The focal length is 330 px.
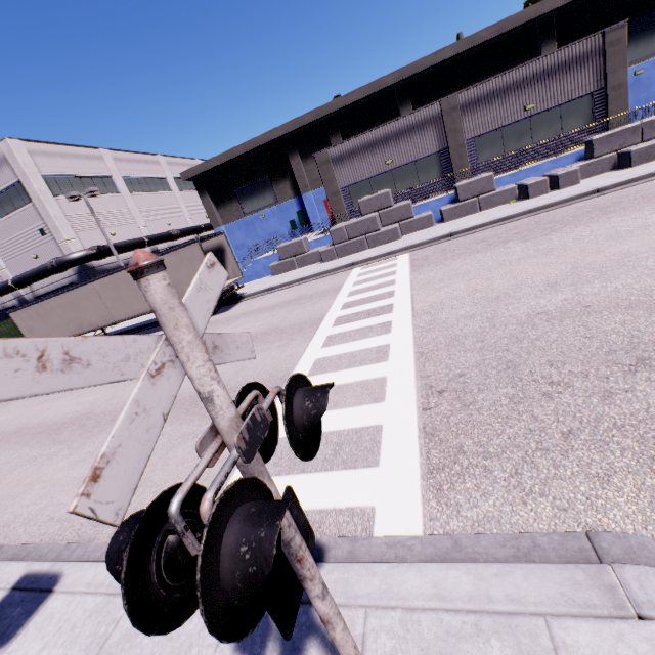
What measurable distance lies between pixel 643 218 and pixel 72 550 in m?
15.0

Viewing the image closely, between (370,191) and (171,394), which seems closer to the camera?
(171,394)

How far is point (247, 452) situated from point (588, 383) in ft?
16.1

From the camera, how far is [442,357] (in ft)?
20.2

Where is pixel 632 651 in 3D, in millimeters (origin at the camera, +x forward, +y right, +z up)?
(1943, 1813, -1922)

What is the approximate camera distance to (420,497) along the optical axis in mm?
3643

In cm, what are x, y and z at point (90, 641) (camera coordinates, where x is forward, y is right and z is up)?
(311, -225, -298)

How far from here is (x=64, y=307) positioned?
64.9 ft

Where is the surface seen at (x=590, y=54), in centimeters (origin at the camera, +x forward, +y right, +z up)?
(1703, 1365, 1418)

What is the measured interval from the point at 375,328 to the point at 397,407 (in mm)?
3631

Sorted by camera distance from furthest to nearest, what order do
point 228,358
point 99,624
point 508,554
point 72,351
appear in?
point 99,624, point 508,554, point 228,358, point 72,351

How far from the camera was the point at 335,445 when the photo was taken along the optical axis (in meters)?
4.91

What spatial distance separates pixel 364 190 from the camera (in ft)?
72.2

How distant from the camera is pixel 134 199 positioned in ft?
109

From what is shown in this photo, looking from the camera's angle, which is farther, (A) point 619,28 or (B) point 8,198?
(B) point 8,198

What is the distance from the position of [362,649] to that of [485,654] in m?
0.83

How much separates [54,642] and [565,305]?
28.8 feet

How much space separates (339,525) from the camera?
3662 mm

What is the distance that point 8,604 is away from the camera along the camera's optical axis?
12.7 feet

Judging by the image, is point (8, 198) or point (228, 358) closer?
point (228, 358)

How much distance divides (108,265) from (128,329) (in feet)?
32.7

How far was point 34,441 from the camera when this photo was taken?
9.38m

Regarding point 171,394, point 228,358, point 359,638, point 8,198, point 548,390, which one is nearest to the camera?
point 171,394
